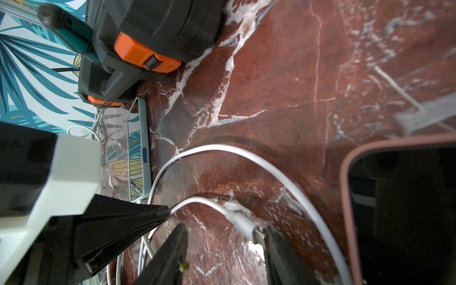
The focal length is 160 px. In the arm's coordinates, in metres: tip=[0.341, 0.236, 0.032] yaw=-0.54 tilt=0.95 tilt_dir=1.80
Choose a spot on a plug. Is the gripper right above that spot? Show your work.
Plug: at (242, 223)
Spot straight below the gripper: (242, 225)
Error right in the image ≈ 0.000 m
Error up in the image ≈ 0.001 m
Image right, in the arm's axes = (cos(yaw), sin(yaw)) = (cos(-0.54), sin(-0.54)) = (0.858, -0.514)
Image up, in the arm's axes = (-sin(yaw), cos(yaw)) = (0.514, 0.858)
Move = error right * image right + error up * image up = 0.000 * (0.858, -0.514) + 0.001 * (0.514, 0.858) = (0.001, 0.001) m
Goal = tip + move = (0.341, 0.236) + (0.001, 0.001) = (0.342, 0.237) m
Distance to move = sqrt(0.001^2 + 0.001^2) = 0.001 m
Lined up (within 0.02 m)? 0.001 < 0.02, so yes
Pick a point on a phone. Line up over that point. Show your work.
Phone: at (141, 147)
Spot straight below the gripper: (242, 225)
Error right in the image ≈ -0.175 m
Error up in the image ≈ 0.062 m
Image right, in the arm's axes = (cos(yaw), sin(yaw)) = (cos(-0.54), sin(-0.54)) = (0.858, -0.514)
Image up, in the arm's axes = (-sin(yaw), cos(yaw)) = (0.514, 0.858)
Move = error right * image right + error up * image up = -0.175 * (0.858, -0.514) + 0.062 * (0.514, 0.858) = (-0.118, 0.143) m
Goal = tip + move = (0.341, 0.236) + (-0.118, 0.143) = (0.223, 0.379) m
Distance to move = sqrt((-0.118)^2 + 0.143^2) = 0.185 m
Lined up already (within 0.02 m)? 0.185 >= 0.02, so no
